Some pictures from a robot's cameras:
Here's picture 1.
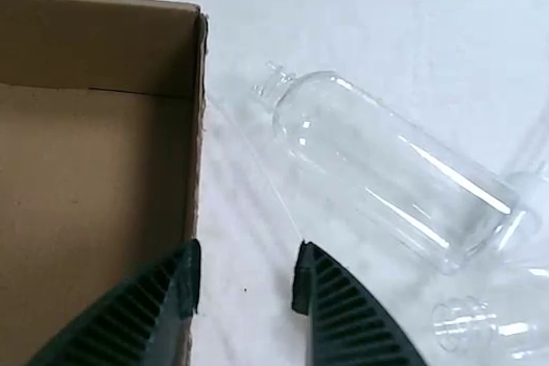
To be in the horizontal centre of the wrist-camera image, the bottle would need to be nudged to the left.
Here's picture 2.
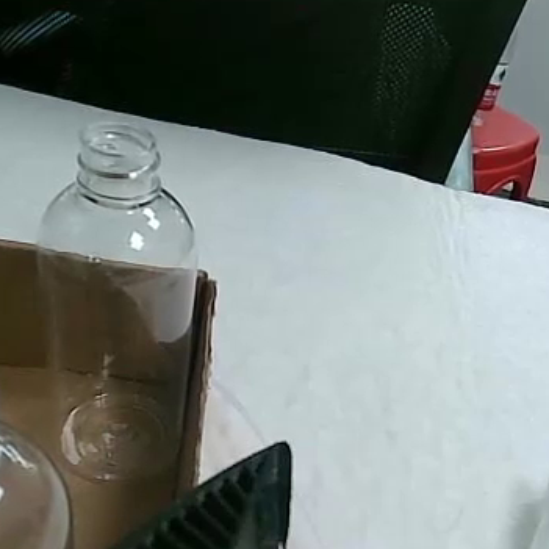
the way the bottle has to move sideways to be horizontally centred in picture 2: right.
